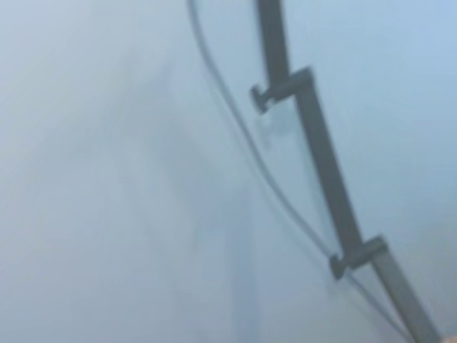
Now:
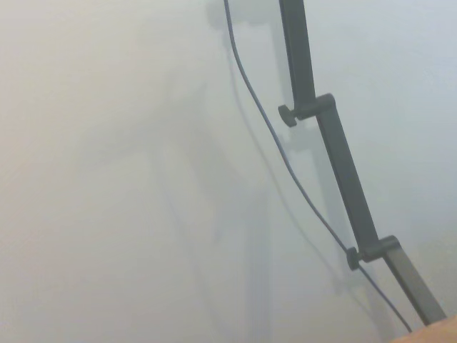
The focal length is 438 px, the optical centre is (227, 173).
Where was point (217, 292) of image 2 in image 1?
[202, 293]
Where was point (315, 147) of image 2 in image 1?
[297, 134]
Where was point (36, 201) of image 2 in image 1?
out of view
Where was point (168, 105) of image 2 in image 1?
[128, 101]
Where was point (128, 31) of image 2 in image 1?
[74, 21]
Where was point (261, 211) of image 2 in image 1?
[243, 207]
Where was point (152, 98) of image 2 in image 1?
[109, 95]
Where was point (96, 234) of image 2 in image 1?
[64, 244]
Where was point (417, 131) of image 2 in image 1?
[413, 107]
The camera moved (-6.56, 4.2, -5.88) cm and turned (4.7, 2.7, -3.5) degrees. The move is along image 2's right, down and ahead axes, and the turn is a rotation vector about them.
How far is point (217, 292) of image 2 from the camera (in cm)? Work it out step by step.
Match in image 1: (202, 293)
Lens distortion: small
Without the rotation = (202, 293) rotated by (-4.7, -2.7, 3.5) degrees = (172, 331)
Parallax in x = 172 - 217 = -45 px
Pixels from centre = 172 - 227 = -55 px
Depth = (focal length * move right - pixels from centre * move ahead) / parallax = (438 * (-6.56) - (-55) * (-5.88)) / (-45) = (-2873.28 - 323.4) / (-45) = -3196.68 / (-45) = 71.0 cm
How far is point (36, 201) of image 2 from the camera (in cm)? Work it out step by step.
Match in image 1: out of view, so can't triangulate
Estimated depth ~ 61.5 cm
